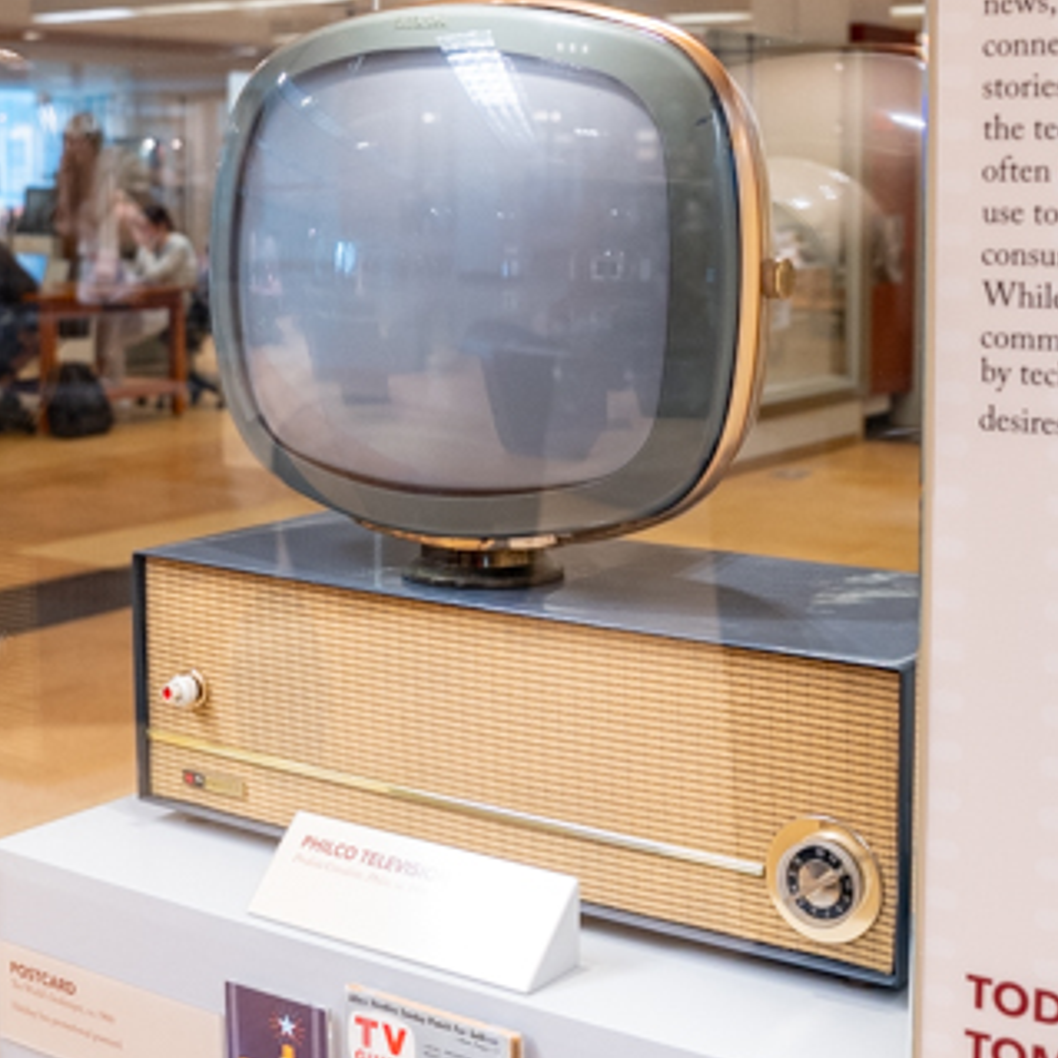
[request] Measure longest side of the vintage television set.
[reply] Approx. 0.57 m.
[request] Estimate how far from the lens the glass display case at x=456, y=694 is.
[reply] Approx. 1.27 m.
